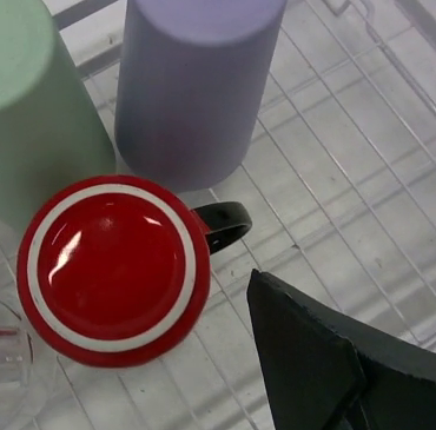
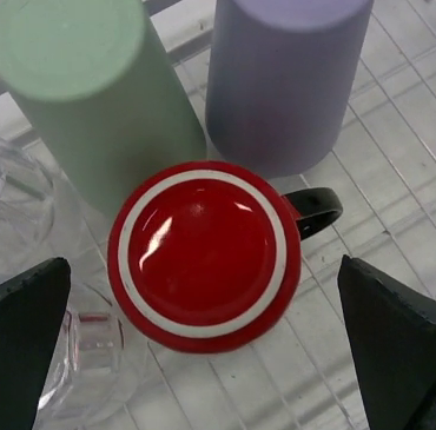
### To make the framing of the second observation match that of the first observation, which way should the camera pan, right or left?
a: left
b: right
b

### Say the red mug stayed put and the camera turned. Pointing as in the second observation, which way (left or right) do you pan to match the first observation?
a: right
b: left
a

